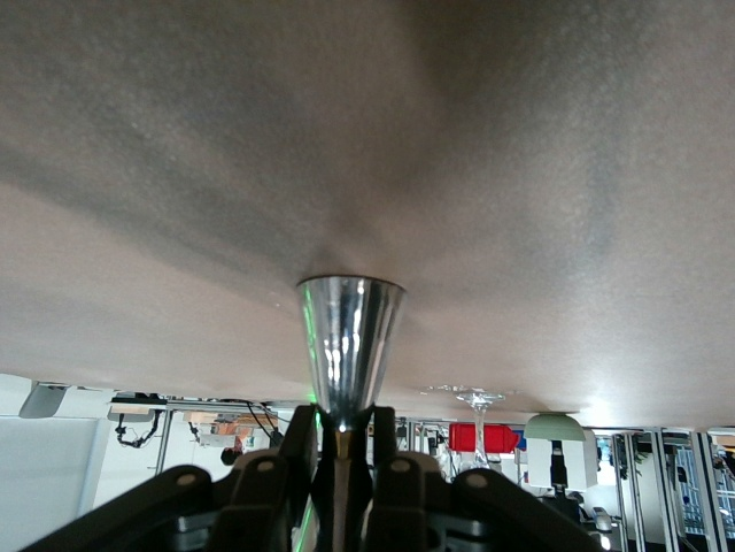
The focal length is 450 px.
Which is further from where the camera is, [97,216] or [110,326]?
[110,326]

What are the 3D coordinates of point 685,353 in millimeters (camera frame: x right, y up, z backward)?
(175, -40, -246)

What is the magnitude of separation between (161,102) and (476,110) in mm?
49

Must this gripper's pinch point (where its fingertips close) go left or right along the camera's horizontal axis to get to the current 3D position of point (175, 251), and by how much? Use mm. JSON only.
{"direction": "left", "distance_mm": 47}

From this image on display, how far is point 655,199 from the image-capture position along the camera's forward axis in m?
0.090

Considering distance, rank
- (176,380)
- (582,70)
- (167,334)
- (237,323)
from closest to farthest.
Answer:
(582,70), (237,323), (167,334), (176,380)

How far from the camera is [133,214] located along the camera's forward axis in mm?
107

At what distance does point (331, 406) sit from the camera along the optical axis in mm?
144

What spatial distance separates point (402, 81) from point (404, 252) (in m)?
0.064

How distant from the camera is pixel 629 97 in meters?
0.063

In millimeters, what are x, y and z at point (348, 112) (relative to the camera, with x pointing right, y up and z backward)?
(-4, 26, -69)

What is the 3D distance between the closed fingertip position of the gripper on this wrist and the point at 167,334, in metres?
0.148

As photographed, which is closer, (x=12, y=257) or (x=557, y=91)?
(x=557, y=91)

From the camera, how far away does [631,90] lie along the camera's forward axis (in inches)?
2.44

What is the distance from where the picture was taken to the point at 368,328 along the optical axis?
0.473ft

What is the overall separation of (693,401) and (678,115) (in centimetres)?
60.6

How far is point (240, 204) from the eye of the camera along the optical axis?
10.0cm

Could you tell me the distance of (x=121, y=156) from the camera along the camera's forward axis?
3.30 inches

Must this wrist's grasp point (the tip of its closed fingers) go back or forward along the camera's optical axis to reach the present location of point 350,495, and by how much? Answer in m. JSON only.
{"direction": "back", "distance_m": 0.030}

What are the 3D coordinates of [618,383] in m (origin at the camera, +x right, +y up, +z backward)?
(0.220, -0.091, -0.394)

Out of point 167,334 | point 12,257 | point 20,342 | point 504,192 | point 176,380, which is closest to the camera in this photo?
point 504,192

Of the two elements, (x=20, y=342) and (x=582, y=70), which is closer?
(x=582, y=70)

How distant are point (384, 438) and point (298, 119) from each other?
0.327ft

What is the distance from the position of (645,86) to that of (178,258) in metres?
0.124

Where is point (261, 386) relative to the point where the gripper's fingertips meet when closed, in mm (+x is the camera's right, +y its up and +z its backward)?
(-143, -86, -456)

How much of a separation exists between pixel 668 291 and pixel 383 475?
4.37 inches

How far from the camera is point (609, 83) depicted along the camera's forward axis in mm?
61
